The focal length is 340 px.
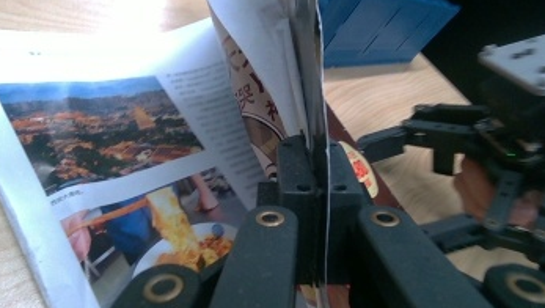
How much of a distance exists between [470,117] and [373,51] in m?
0.16

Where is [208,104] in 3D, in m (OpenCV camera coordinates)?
(-0.046, -0.036, 0.244)

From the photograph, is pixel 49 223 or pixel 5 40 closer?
pixel 49 223

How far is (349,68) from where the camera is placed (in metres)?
0.40

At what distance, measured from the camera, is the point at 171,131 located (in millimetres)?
214

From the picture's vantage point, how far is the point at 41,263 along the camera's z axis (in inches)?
5.55

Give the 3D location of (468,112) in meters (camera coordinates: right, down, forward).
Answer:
(0.156, -0.033, 0.270)

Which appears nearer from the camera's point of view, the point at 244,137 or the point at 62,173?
the point at 62,173

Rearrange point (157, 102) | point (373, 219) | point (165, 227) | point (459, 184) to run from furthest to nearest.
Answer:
point (459, 184) > point (157, 102) > point (165, 227) > point (373, 219)

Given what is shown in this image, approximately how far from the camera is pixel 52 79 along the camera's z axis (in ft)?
0.63

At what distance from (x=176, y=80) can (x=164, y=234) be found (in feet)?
0.38

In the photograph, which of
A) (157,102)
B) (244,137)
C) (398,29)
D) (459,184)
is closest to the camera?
(157,102)

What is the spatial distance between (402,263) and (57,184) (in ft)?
0.53

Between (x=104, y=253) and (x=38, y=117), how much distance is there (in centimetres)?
8.2

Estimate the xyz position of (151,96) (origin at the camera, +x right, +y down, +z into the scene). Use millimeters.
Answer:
(-79, -38, 222)

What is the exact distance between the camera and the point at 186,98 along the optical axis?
9.34 inches

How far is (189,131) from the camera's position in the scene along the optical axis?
22.1 centimetres

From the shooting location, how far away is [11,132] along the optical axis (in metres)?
0.16

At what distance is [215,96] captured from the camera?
254 mm

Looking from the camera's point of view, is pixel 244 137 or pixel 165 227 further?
pixel 244 137

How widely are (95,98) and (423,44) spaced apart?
0.44 m

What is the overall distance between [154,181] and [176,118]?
51mm

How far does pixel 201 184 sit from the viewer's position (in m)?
0.20
